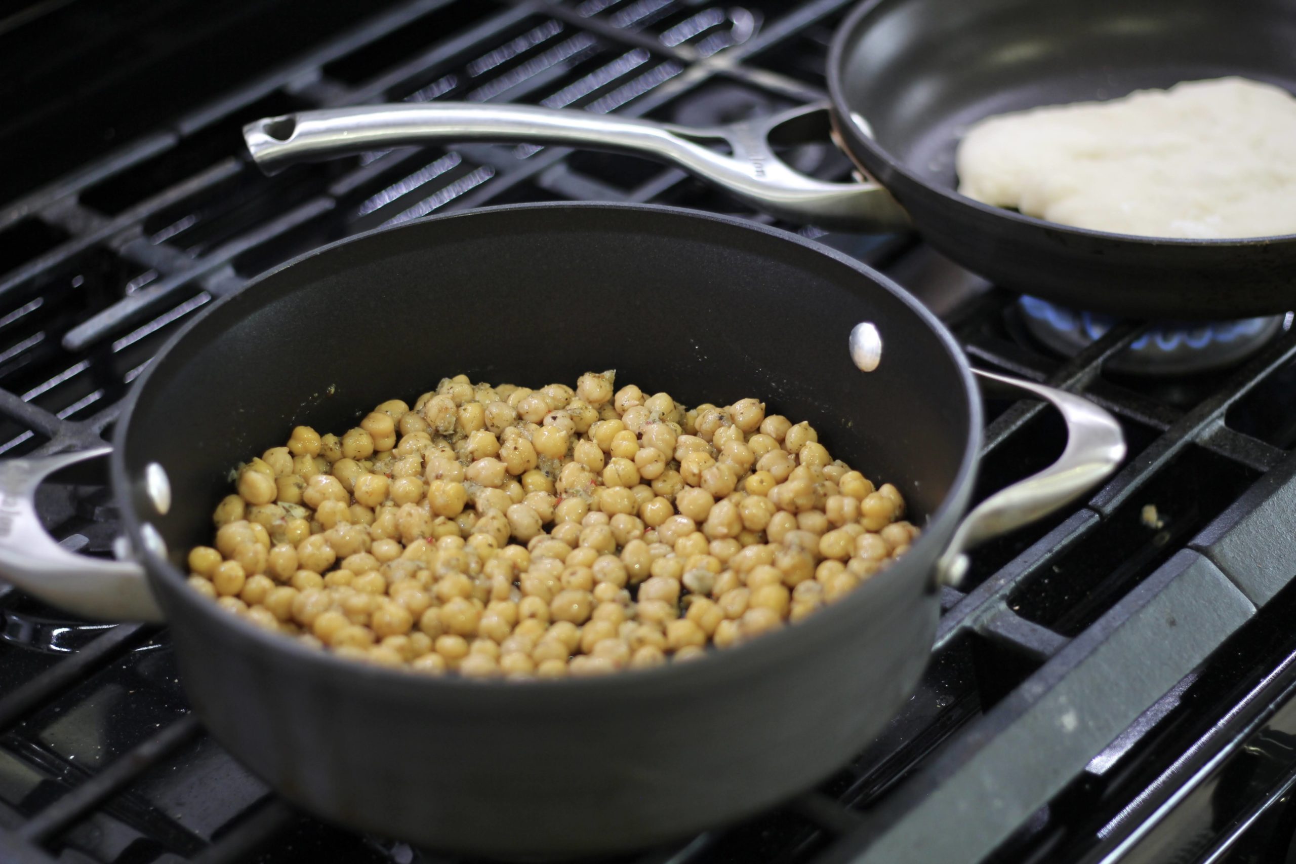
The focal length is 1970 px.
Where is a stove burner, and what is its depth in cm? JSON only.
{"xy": [1153, 341], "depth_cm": 70.9}
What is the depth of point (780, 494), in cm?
61.5
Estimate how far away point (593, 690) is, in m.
0.47
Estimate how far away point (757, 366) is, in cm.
64.8
